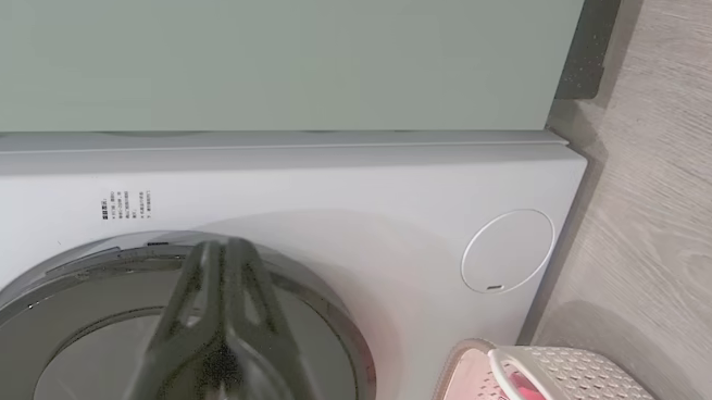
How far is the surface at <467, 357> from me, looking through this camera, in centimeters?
Approximately 65.3 cm

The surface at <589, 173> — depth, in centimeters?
Approximately 69.2 cm

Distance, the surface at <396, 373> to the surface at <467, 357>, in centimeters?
Approximately 10.3 cm

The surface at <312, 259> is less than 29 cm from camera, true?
No

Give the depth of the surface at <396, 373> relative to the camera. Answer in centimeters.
Approximately 70.9 cm

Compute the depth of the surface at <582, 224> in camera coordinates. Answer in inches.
Approximately 27.7 in

